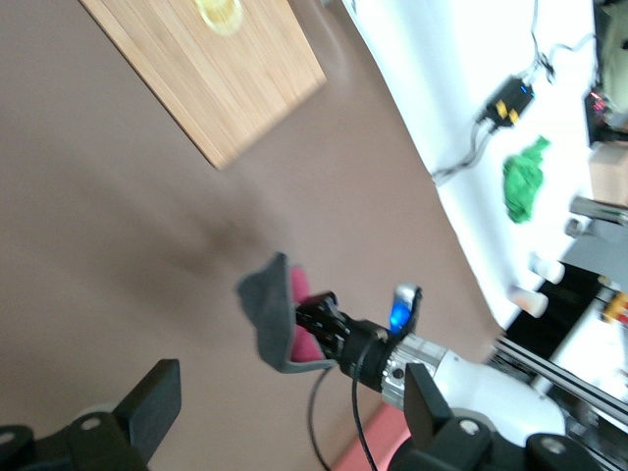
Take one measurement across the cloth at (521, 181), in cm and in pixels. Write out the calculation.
True span ≈ 20.2 cm
Edges: (515, 222), (527, 148)
Apparent span = √((527 − 515)² + (222 − 148)²) = 75 px
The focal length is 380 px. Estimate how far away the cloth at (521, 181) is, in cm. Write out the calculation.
Distance = focal length × true span / apparent span = 380 × 20.2 / 75 = 102.3 cm
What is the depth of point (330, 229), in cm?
74.6
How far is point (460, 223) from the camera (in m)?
0.963
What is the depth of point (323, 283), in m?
0.775
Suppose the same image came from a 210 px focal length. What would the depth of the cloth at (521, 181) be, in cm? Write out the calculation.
Distance = focal length × true span / apparent span = 210 × 20.2 / 75 = 56.6 cm
